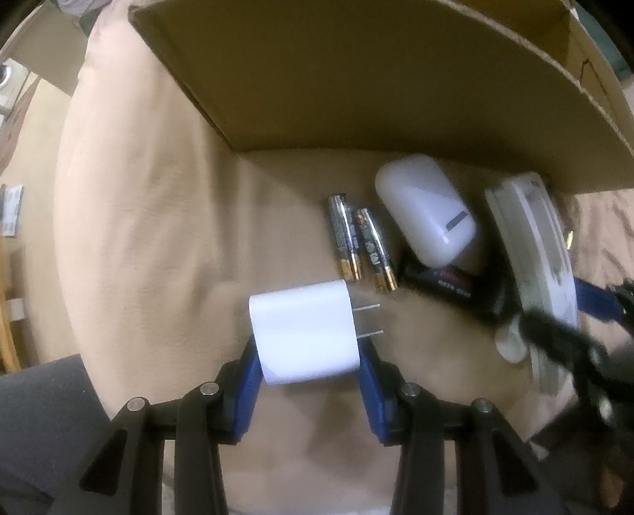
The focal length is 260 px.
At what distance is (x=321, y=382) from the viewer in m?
0.120

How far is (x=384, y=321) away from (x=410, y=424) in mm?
66

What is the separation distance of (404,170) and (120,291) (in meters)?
0.166

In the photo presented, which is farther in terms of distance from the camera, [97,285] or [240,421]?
[97,285]

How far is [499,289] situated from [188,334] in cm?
16.5

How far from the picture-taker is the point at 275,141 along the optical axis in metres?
0.113

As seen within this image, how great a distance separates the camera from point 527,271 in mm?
90

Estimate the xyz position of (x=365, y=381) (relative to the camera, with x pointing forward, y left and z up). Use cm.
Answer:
(8.8, -1.9, -4.7)

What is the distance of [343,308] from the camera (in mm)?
93

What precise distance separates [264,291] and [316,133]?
78 millimetres

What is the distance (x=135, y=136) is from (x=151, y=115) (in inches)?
0.66

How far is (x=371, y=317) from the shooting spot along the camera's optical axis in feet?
0.400

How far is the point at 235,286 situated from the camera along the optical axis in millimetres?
120

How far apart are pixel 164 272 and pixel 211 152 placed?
0.224ft

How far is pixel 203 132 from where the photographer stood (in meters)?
0.120

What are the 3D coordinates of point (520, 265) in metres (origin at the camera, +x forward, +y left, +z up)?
(0.093, -0.097, -0.002)

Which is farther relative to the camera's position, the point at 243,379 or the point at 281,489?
the point at 281,489

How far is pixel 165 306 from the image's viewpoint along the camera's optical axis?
0.385ft

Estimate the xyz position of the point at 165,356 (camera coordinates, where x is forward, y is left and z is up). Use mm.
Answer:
(116, 84, -54)

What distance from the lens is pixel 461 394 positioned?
0.122 metres
